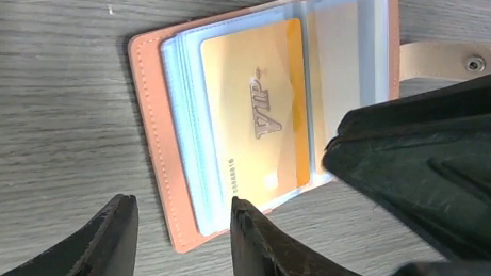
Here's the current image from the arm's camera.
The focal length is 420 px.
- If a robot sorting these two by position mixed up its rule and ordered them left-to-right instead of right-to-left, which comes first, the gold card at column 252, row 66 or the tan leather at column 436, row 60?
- The gold card
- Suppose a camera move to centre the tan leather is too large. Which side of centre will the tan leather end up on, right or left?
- Left
